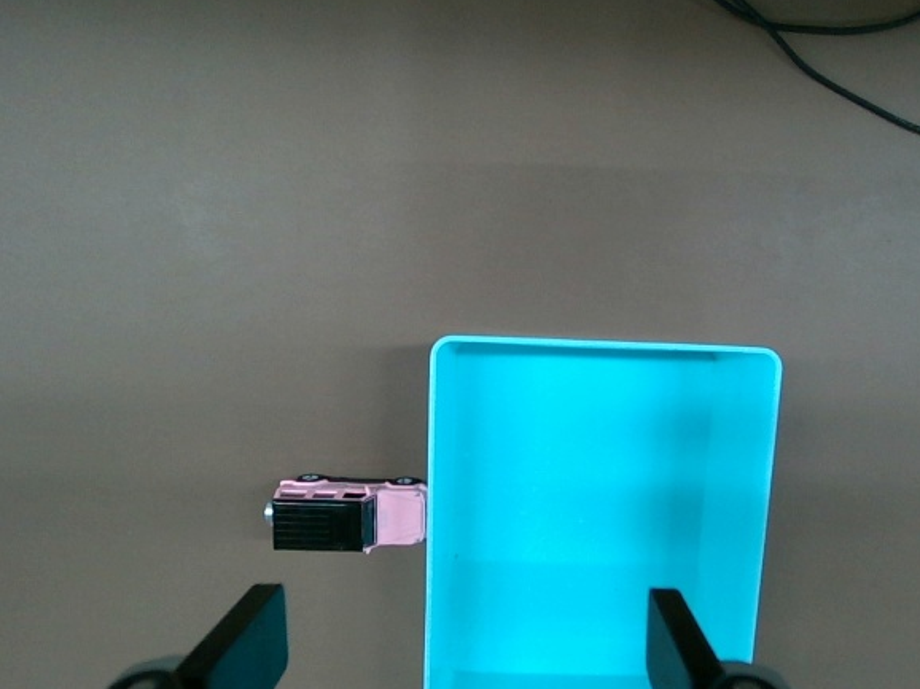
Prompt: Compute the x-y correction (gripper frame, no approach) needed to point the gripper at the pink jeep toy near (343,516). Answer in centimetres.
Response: 12.0 cm left; 8.7 cm down

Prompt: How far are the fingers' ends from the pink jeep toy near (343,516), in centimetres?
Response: 34.5 cm

